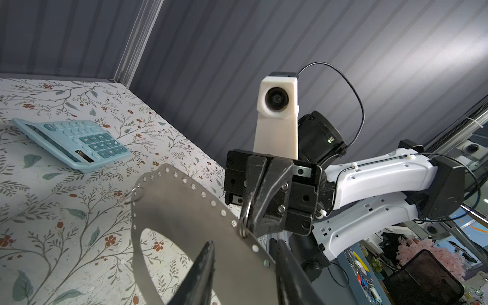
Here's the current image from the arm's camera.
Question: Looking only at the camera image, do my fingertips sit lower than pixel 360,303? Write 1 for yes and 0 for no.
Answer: 0

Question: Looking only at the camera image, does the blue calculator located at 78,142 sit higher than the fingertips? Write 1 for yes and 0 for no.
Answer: 1

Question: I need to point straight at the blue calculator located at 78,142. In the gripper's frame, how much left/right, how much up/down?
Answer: 12.6 inches left / 1.8 inches down

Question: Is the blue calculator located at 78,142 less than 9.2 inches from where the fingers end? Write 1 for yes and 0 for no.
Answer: 0

